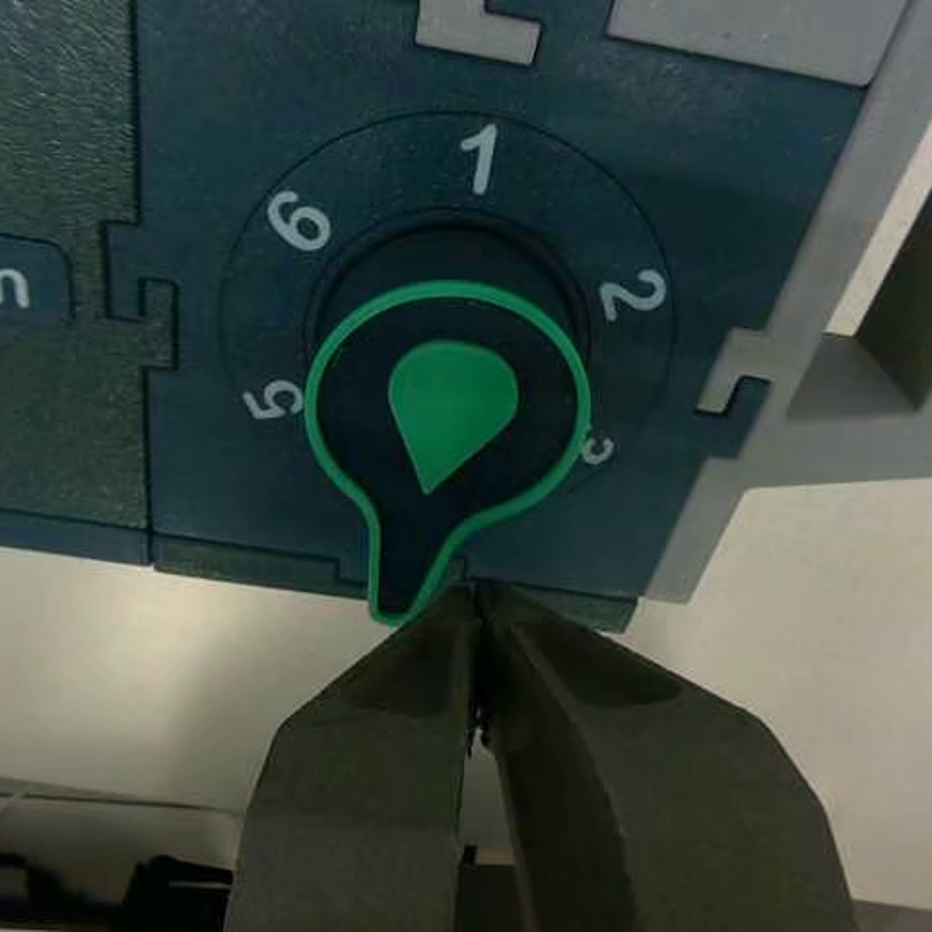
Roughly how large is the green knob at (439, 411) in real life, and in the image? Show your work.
True size ≈ 4.0 cm
Endpoints: (347, 495), (548, 314)
Apparent size = √((548 − 347)² + (495 − 314)²) = 270 px
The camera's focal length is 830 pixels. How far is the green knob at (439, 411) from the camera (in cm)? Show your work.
Distance = focal length × true size / apparent size = 830 × 4.0 / 270 = 12.3 cm
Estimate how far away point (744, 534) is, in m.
0.27
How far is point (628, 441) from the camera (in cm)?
14.5
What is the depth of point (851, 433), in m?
0.14
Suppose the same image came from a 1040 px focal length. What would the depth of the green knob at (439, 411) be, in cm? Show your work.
Distance = focal length × true size / apparent size = 1040 × 4.0 / 270 = 15.4 cm
